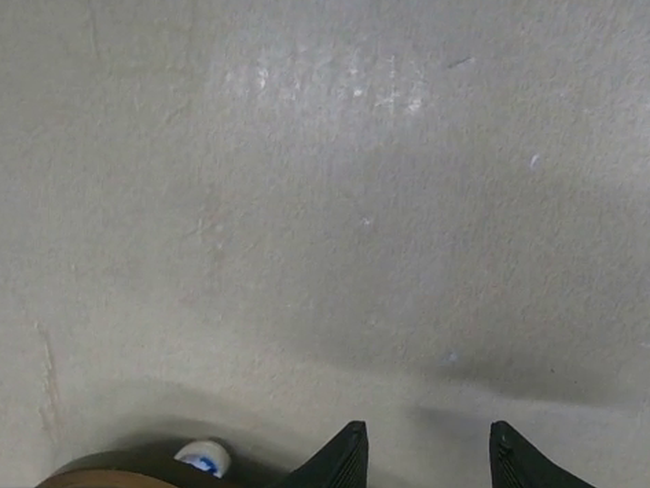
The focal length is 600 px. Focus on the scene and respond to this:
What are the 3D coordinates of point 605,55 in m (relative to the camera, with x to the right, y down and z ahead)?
(0.063, -0.043, 0.127)

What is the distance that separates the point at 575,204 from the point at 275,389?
0.10 m

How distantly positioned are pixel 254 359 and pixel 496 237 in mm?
82

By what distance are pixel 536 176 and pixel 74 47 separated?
12.7cm

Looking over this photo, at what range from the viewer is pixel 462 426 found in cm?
16.4

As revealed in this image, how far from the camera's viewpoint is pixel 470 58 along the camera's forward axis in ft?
0.45

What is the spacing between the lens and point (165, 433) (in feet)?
0.67

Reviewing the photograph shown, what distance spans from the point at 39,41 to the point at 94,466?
0.12 meters

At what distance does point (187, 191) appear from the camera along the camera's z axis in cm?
17.6

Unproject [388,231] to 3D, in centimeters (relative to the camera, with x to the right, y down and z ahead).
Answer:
(1.7, -0.3, 15.7)

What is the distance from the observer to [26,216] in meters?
0.20

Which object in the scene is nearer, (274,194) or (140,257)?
(274,194)

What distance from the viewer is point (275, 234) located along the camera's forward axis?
16.9 cm

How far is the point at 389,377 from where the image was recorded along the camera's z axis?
168 millimetres

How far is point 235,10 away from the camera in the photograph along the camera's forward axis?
15.6 cm

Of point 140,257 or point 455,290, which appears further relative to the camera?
point 140,257

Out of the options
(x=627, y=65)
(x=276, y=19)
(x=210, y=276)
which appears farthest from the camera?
(x=210, y=276)

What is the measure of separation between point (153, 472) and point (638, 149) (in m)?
0.16

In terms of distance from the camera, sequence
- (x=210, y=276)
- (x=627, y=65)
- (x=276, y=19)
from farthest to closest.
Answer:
(x=210, y=276), (x=276, y=19), (x=627, y=65)

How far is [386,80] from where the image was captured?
147 mm

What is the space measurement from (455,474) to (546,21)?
0.412ft

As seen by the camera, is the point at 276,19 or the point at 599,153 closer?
the point at 599,153

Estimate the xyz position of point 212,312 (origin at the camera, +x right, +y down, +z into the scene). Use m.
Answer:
(-0.032, 0.021, 0.184)
